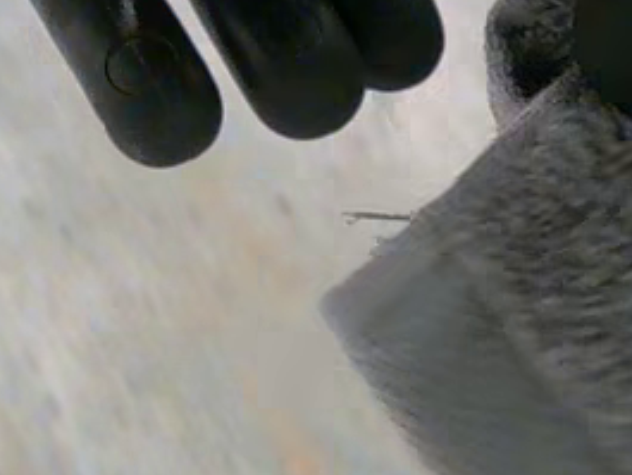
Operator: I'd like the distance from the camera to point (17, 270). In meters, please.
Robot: 0.653 m.
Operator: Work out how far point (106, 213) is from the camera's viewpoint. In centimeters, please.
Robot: 64.7 cm.
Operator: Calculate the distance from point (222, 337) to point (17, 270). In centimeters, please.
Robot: 16.0 cm.
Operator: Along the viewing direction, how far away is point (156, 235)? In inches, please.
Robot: 24.8 in.
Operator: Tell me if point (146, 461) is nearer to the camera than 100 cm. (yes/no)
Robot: Yes.
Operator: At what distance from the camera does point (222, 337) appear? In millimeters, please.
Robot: 592 mm.
